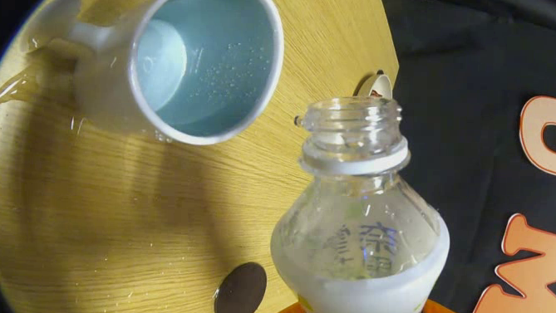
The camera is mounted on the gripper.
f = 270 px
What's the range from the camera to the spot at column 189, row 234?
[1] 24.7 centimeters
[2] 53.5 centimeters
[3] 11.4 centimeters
1
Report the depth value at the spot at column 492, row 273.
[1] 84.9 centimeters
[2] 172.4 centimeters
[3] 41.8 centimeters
3
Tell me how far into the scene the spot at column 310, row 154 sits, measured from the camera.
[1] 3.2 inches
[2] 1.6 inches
1
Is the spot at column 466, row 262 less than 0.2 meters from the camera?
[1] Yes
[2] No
2
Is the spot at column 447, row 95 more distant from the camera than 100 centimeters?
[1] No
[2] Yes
1
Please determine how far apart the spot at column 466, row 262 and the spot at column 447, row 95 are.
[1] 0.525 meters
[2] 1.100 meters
1
